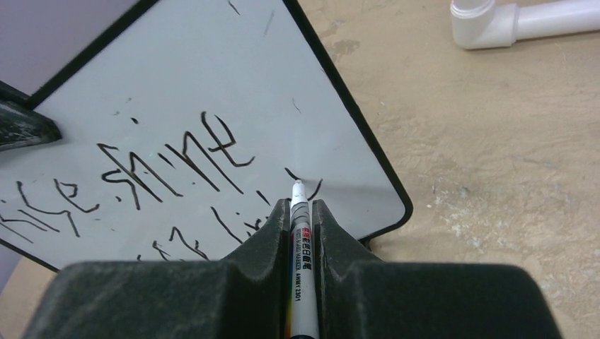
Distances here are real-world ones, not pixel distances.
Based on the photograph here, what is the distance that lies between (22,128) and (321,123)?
16.6 cm

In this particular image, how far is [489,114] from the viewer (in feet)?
0.836

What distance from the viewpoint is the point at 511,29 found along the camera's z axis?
0.813ft

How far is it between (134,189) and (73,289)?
0.198 metres

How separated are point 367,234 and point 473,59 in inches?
7.60

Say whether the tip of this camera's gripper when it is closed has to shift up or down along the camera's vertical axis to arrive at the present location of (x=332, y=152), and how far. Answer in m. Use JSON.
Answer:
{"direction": "up", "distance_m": 0.039}

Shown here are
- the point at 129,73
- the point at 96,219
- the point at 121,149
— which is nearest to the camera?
the point at 129,73

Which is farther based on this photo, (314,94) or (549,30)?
(549,30)

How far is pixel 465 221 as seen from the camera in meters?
0.231

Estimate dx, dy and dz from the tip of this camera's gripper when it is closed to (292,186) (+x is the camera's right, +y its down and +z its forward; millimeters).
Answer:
(-7, -17, 59)

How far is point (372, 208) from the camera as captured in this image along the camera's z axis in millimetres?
217

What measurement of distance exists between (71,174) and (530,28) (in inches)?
14.15

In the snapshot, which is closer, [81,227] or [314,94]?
[314,94]

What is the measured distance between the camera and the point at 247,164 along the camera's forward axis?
19.6 centimetres

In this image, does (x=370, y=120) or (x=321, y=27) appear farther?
(x=321, y=27)

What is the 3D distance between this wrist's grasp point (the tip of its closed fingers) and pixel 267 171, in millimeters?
62

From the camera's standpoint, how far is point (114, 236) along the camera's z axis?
0.778ft

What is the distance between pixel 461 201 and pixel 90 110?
25.9 centimetres

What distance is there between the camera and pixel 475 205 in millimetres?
232

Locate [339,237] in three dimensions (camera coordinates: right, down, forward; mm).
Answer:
(12, 23, 110)

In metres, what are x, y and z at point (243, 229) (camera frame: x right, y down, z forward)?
(-0.048, 0.042, 0.232)

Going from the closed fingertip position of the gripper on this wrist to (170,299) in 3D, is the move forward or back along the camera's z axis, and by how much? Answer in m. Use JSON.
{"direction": "back", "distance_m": 0.113}

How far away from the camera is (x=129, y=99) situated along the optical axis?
169 mm

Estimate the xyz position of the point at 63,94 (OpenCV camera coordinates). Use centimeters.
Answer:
(-13.3, -4.3, 16.7)

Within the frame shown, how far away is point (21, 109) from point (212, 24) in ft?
0.389

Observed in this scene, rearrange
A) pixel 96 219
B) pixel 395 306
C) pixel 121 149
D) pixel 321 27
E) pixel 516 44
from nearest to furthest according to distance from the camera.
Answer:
pixel 395 306, pixel 121 149, pixel 96 219, pixel 516 44, pixel 321 27

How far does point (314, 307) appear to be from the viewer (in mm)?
85
